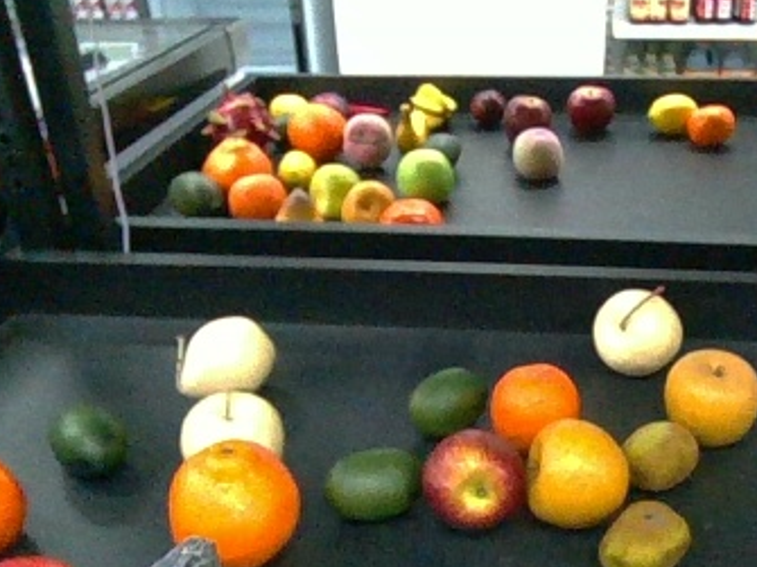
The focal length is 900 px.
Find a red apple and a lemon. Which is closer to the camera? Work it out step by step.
Red apple: pixel (473, 473), depth ~ 69.0 cm
Lemon: pixel (670, 114), depth ~ 164.2 cm
Comparison: 69.0 < 164.2
Closer to the camera: red apple
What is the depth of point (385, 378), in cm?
91.5
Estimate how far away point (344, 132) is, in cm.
149.1
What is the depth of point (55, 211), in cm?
103.8
